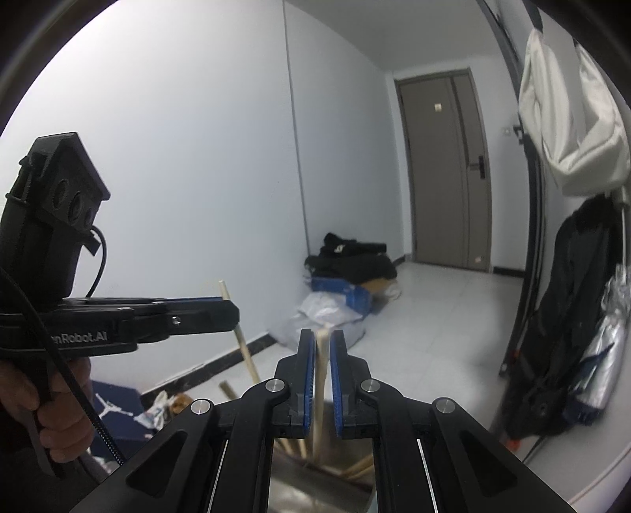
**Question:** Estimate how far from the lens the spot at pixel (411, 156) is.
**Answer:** 2.17 meters.

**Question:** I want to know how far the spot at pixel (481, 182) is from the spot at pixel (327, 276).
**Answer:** 1.72 meters.

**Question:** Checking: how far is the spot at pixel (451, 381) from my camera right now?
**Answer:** 0.85 meters.

